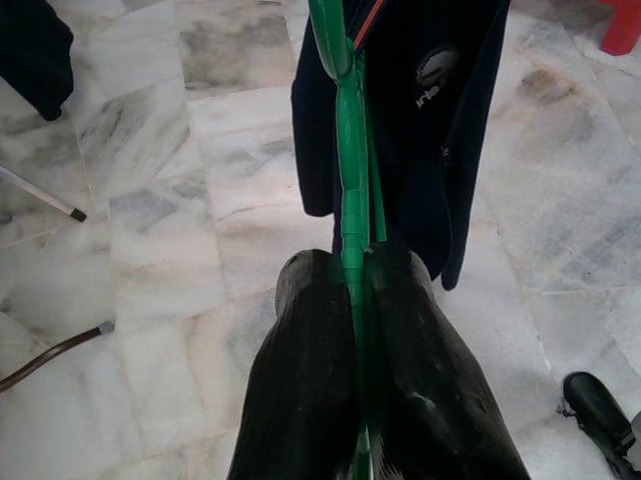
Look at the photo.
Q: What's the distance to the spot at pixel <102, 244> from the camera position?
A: 97.2 centimeters
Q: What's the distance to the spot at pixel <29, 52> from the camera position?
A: 88.9 centimeters
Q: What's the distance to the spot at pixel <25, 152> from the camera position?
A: 110.2 centimeters
